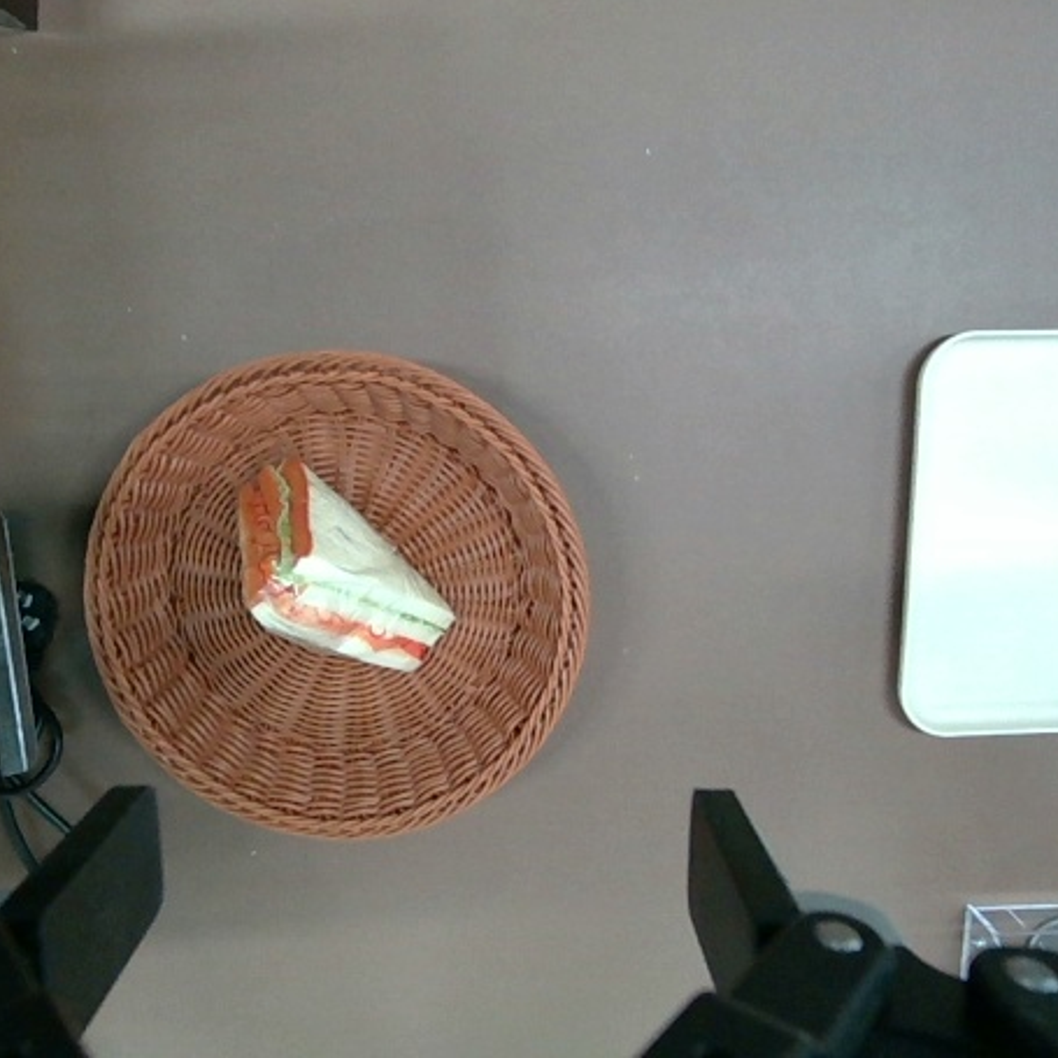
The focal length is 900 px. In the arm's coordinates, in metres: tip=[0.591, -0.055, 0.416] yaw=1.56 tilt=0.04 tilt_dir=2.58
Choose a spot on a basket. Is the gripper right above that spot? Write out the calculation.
Basket: at (303, 742)
Spot straight below the gripper: (464, 509)
Error right in the image: about -0.107 m
Error up in the image: about -0.152 m
Image right, in the arm's axes = (cos(yaw), sin(yaw)) = (cos(1.56), sin(1.56)) = (0.011, 1.000)
Image up, in the arm's axes = (-sin(yaw), cos(yaw)) = (-1.000, 0.011)
Move = error right * image right + error up * image up = -0.107 * (0.011, 1.000) + (-0.152) * (-1.000, 0.011) = (0.151, -0.109) m
Target = tip + move = (0.591, -0.055) + (0.151, -0.109) = (0.742, -0.164) m
Distance to move = sqrt(0.151^2 + (-0.109)^2) = 0.186 m
Lined up (within 0.02 m)? 0.186 >= 0.02, so no
